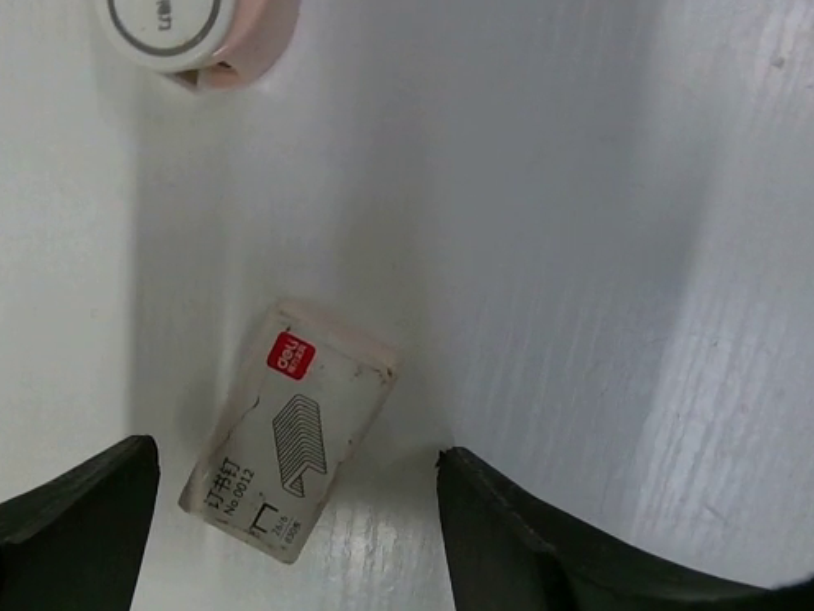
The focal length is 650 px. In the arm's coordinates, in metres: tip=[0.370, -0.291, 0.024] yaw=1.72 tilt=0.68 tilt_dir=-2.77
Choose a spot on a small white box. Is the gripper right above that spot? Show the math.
Small white box: at (291, 432)
Going straight down, the gripper lands at: (293, 459)
Offset right in the image ≈ 0.001 m
Offset up in the image ≈ 0.008 m
Image right, in the arm's axes = (cos(yaw), sin(yaw)) = (cos(1.72), sin(1.72)) = (-0.149, 0.989)
Image up, in the arm's axes = (-sin(yaw), cos(yaw)) = (-0.989, -0.149)
Move = offset right * image right + offset up * image up = 0.001 * (-0.149, 0.989) + 0.008 * (-0.989, -0.149) = (-0.008, 0.000) m
Target = tip + move = (0.370, -0.291) + (-0.008, 0.000) = (0.362, -0.291) m
Length of the move = sqrt((-0.008)^2 + 0.000^2) = 0.008 m
Lined up (within 0.02 m)? 0.008 < 0.02, so yes
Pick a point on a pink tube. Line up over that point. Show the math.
Pink tube: at (191, 20)
Going straight down, the gripper lands at: (293, 459)
Offset right in the image ≈ -0.013 m
Offset up in the image ≈ 0.087 m
Image right, in the arm's axes = (cos(yaw), sin(yaw)) = (cos(1.72), sin(1.72)) = (-0.149, 0.989)
Image up, in the arm's axes = (-sin(yaw), cos(yaw)) = (-0.989, -0.149)
Move = offset right * image right + offset up * image up = -0.013 * (-0.149, 0.989) + 0.087 * (-0.989, -0.149) = (-0.084, -0.026) m
Target = tip + move = (0.370, -0.291) + (-0.084, -0.026) = (0.286, -0.317) m
Length of the move = sqrt((-0.084)^2 + (-0.026)^2) = 0.088 m
Lined up before moving (within 0.02 m)? 0.088 >= 0.02, so no
